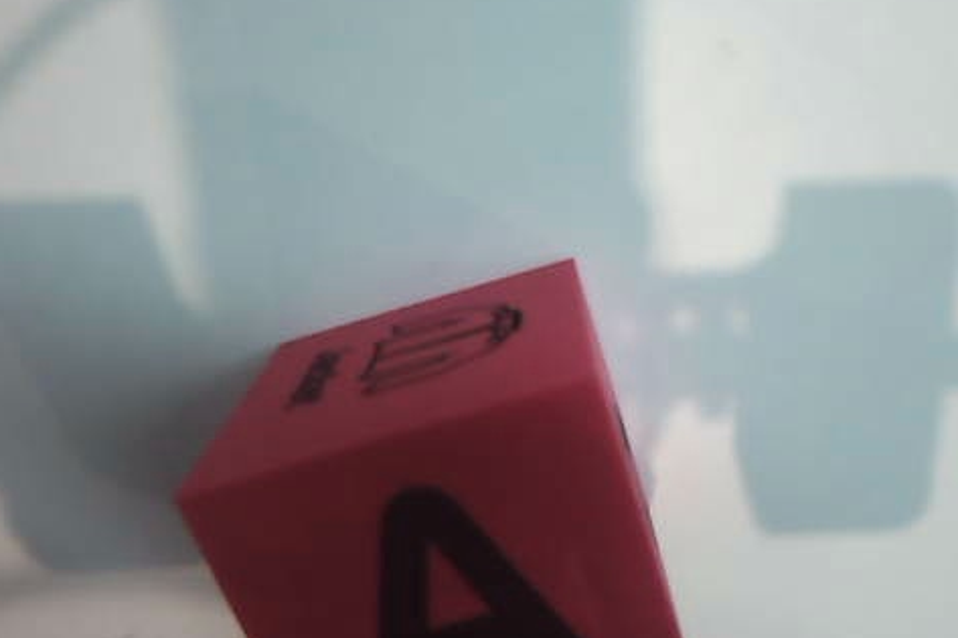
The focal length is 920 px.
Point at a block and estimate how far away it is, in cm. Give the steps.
Location: (416, 509)
Edges: (228, 602), (639, 484)
Apparent size = sqrt((639 - 228)^2 + (602 - 484)^2) = 428 px
Physical size: about 4.9 cm
Distance from the camera = focal length * physical size / apparent size = 920 * 4.9 / 428 = 10.5 cm
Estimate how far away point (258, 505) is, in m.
0.10
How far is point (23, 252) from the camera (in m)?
0.15
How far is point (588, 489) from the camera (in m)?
0.10
